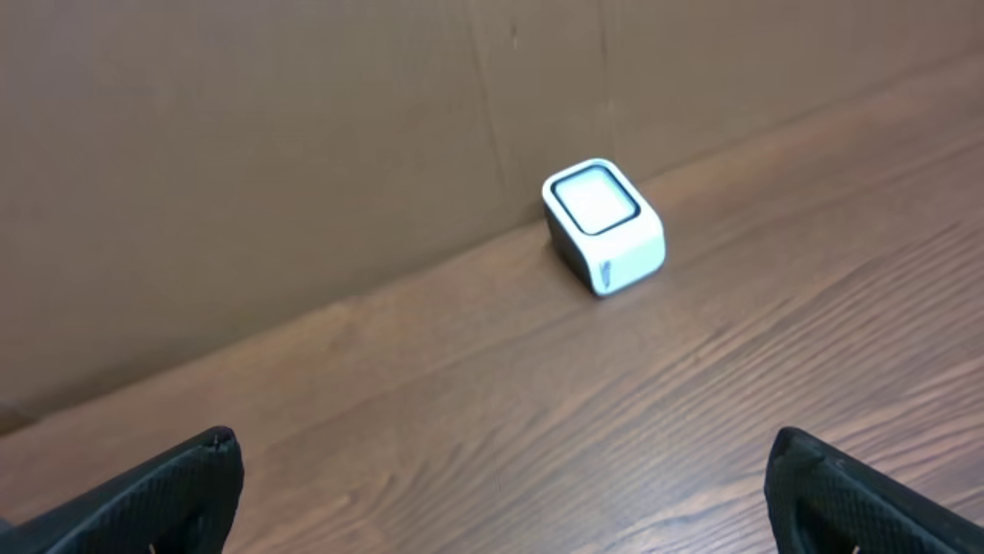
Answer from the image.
the white barcode scanner @ (603, 222) less than 23cm from the end effector fingertips

no

